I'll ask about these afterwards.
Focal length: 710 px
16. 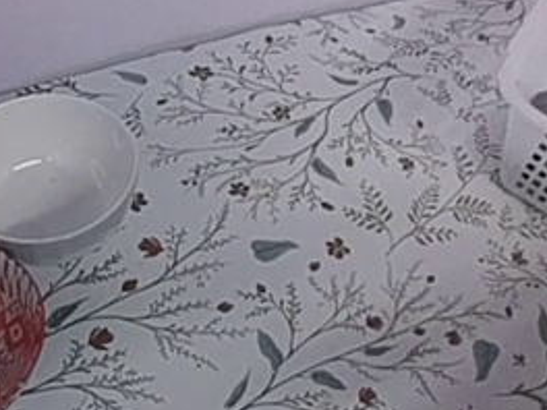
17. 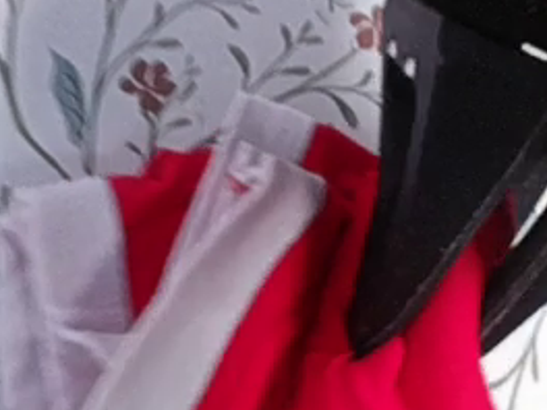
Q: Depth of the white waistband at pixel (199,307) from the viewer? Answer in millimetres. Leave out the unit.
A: 140
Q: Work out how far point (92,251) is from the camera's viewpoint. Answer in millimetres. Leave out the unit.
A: 151
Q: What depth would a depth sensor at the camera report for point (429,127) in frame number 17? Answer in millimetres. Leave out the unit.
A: 111
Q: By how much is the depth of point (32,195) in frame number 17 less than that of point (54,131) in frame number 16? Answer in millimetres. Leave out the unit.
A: 287
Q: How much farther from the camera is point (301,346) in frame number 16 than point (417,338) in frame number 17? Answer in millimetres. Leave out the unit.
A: 292
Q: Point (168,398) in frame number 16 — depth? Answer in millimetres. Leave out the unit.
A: 394
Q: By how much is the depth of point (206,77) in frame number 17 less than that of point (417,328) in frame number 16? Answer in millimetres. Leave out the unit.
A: 260
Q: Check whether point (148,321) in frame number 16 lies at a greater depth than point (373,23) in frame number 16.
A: No.
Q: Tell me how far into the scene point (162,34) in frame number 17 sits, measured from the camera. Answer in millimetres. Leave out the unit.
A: 194
